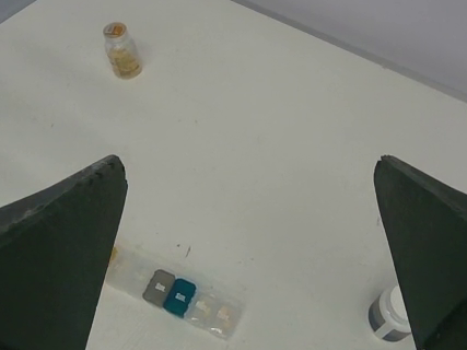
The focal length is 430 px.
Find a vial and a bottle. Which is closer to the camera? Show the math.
Vial: at (388, 319), depth ~ 46.0 cm
Bottle: at (120, 49), depth ~ 71.0 cm
Compare the depths: 46.0 < 71.0
Closer to the camera: vial
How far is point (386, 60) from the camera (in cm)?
79.0
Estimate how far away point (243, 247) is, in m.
0.571
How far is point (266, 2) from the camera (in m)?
0.881
